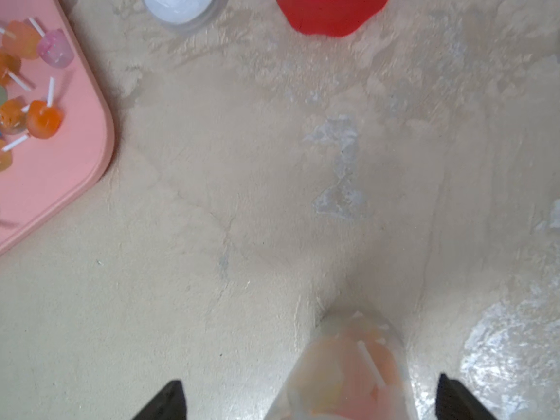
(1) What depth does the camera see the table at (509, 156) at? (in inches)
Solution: Around 6.5 in.
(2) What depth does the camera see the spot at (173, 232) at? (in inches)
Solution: Around 8.6 in.
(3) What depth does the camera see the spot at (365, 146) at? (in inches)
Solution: Around 7.4 in.
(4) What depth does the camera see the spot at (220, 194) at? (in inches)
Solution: Around 8.3 in.
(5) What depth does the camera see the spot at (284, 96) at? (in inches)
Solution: Around 8.0 in.
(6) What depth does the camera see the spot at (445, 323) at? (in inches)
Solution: Around 6.6 in.
